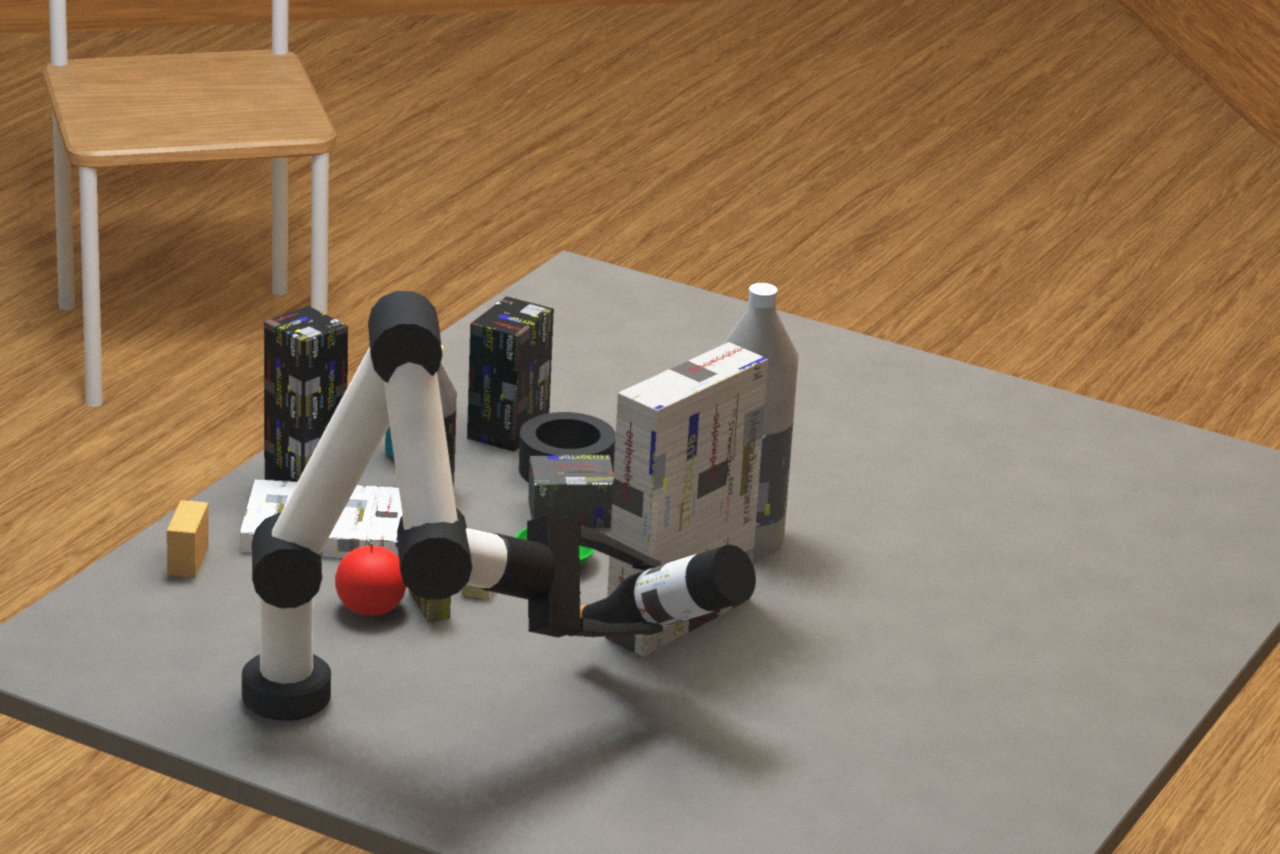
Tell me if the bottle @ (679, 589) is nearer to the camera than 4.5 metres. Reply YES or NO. YES.
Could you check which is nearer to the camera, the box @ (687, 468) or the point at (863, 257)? The box @ (687, 468).
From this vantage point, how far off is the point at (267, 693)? 3.41 metres.
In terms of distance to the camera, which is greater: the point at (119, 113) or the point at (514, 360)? The point at (119, 113).
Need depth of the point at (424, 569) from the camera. 3.23 metres.
